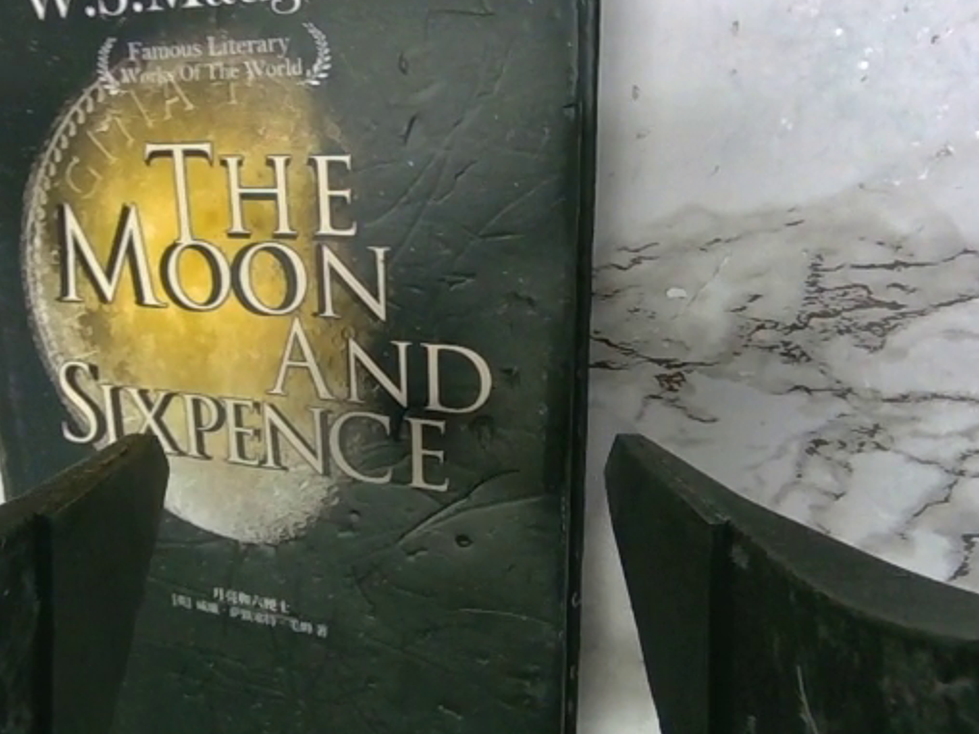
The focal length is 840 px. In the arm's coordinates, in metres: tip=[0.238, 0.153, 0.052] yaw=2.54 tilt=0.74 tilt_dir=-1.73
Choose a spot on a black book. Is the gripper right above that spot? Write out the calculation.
Black book: at (266, 68)
Going straight down, the gripper lands at: (424, 415)
Gap right in the picture ≈ -0.031 m
Gap up in the picture ≈ 0.068 m
Picture right, in the arm's axes = (cos(yaw), sin(yaw)) = (cos(2.54), sin(2.54)) = (-0.824, 0.566)
Picture up, in the arm's axes = (-sin(yaw), cos(yaw)) = (-0.566, -0.824)
Move = gap right × picture right + gap up × picture up = -0.031 × (-0.824, 0.566) + 0.068 × (-0.566, -0.824) = (-0.013, -0.074) m
Target = tip + move = (0.238, 0.153) + (-0.013, -0.074) = (0.225, 0.079) m
Length of the move = √((-0.013)² + (-0.074)²) = 0.075 m
Lined up (within 0.02 m)? 0.075 ≥ 0.02, so no
